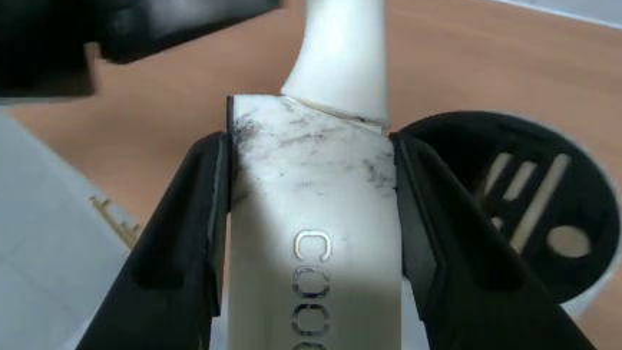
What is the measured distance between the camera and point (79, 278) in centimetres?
122.8

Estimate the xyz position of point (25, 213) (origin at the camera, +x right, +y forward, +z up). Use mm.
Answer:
(-654, 1025, -87)

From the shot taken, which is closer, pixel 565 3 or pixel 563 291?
pixel 563 291

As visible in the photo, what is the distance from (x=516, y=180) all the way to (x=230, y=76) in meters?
0.53

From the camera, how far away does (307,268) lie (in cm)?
11.3

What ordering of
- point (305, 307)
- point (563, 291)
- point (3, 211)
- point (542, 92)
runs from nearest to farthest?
point (305, 307)
point (563, 291)
point (542, 92)
point (3, 211)

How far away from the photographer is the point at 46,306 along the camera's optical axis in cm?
118.0

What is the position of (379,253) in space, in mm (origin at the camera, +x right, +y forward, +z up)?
(16, 118, -19)

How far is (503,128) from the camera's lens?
31.1 centimetres

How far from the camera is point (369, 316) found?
4.54 inches

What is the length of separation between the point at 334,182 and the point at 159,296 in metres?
0.05

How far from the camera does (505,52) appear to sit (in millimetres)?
661

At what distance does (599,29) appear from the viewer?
0.66m

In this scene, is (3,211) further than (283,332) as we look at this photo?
Yes

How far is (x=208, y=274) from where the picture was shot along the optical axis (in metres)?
0.09

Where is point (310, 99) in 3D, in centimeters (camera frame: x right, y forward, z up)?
(0.0, 12.4, 2.0)

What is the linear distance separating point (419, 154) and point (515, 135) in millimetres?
217

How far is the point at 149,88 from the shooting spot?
74.1 centimetres

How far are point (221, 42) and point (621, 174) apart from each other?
593mm

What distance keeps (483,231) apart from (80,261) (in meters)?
1.31

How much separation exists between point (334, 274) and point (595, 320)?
1.335ft

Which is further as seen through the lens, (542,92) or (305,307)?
(542,92)

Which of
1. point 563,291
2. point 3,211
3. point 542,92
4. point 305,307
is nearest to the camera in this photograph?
point 305,307
